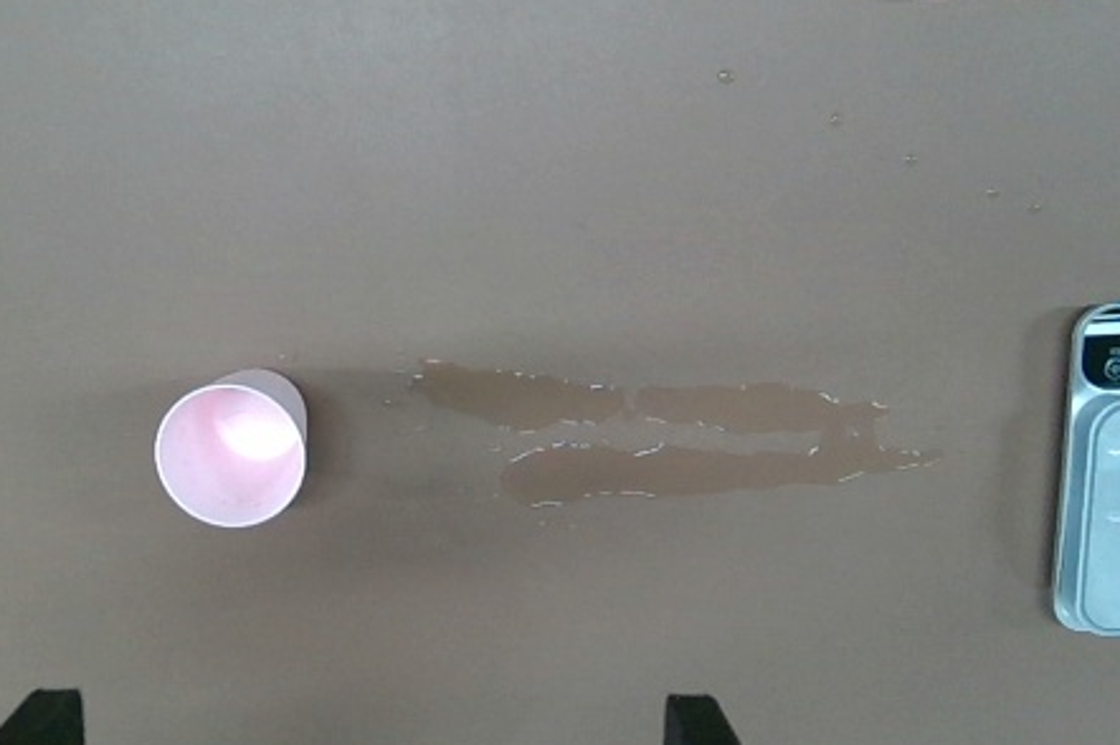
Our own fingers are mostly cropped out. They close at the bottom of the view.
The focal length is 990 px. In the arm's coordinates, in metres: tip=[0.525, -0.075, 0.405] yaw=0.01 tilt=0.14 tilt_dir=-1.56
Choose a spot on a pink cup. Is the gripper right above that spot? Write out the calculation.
Pink cup: pixel (234, 437)
Spot straight below the gripper: (422, 290)
Offset right in the image ≈ -0.111 m
Offset up in the image ≈ -0.082 m
Image right, in the arm's axes = (cos(yaw), sin(yaw)) = (cos(0.01), sin(0.01)) = (1.000, 0.010)
Image up, in the arm's axes = (-sin(yaw), cos(yaw)) = (-0.010, 1.000)
Move = offset right * image right + offset up * image up = -0.111 * (1.000, 0.010) + (-0.082) * (-0.010, 1.000) = (-0.110, -0.083) m
Goal = tip + move = (0.525, -0.075) + (-0.110, -0.083) = (0.415, -0.158) m
Distance to move = sqrt((-0.110)^2 + (-0.083)^2) = 0.138 m
Lined up (within 0.02 m)? 0.138 >= 0.02, so no
